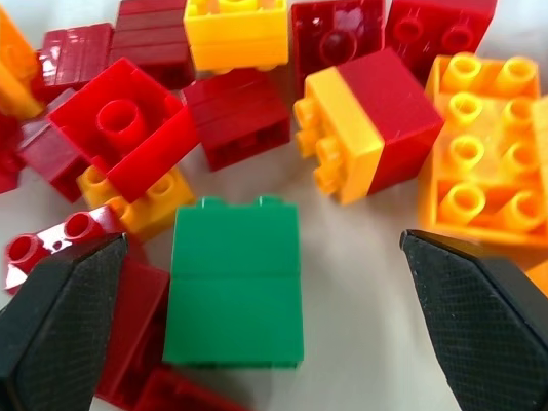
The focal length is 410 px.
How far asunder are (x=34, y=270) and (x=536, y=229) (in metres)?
0.12

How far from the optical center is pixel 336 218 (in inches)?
5.24

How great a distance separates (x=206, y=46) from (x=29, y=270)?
84 millimetres

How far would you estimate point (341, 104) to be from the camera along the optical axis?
0.12m

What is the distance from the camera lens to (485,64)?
0.13 m

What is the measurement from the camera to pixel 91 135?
0.12m

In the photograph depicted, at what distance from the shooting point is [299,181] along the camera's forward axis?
0.14 metres

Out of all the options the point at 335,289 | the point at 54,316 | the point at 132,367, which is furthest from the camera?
the point at 335,289

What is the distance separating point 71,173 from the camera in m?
0.12

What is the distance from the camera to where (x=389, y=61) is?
123 millimetres

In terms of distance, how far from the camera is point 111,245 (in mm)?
86

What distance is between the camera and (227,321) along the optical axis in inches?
3.71

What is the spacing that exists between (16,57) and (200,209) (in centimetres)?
9.1

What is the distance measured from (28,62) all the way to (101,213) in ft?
0.25

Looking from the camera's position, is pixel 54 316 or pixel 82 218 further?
pixel 82 218

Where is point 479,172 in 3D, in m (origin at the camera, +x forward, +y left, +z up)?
(0.119, -0.058, 0.009)

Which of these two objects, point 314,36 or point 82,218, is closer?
point 82,218

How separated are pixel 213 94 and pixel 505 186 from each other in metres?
0.09

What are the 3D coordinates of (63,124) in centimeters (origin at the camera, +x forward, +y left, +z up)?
(11.1, 6.0, 2.3)

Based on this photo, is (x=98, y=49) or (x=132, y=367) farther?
(x=98, y=49)

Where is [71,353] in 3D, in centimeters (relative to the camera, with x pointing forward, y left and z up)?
(6.6, 3.5, -2.5)

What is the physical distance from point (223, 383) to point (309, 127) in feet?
0.26

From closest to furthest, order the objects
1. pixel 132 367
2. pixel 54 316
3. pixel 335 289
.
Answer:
pixel 54 316, pixel 132 367, pixel 335 289
